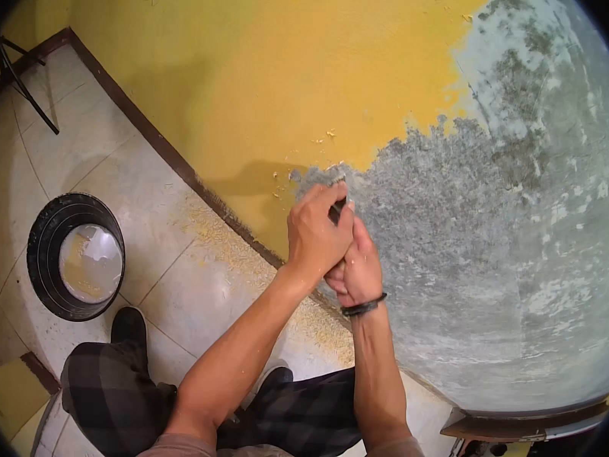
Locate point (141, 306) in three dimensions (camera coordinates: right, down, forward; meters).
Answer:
(-0.433, 0.207, 0.487)

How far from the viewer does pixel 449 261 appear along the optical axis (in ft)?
1.14

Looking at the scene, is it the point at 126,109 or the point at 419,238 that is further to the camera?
the point at 126,109

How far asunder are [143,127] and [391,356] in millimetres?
868

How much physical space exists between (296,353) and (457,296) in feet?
1.78

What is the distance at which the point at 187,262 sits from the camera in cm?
59.2

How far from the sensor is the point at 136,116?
0.55 meters

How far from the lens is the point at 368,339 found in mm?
291

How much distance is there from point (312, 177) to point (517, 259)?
0.37 meters

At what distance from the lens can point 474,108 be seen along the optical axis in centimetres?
17.6

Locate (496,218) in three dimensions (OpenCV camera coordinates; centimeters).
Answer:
(26.6, -1.4, 24.3)

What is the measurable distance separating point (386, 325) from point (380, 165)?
217 mm

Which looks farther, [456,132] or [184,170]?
[184,170]

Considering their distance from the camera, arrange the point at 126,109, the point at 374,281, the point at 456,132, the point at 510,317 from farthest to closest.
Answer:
1. the point at 126,109
2. the point at 510,317
3. the point at 374,281
4. the point at 456,132

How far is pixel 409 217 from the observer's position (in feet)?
1.10

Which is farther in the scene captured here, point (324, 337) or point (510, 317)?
point (324, 337)

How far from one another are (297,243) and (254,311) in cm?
9.9

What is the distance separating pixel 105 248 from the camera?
1.11 m

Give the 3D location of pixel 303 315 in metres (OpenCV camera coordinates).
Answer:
(-0.003, 0.290, 0.747)

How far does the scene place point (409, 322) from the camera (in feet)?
1.84

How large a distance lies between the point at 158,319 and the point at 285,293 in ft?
1.54

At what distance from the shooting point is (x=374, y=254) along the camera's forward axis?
1.021 ft

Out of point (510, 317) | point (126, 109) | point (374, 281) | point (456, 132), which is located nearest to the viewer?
point (456, 132)
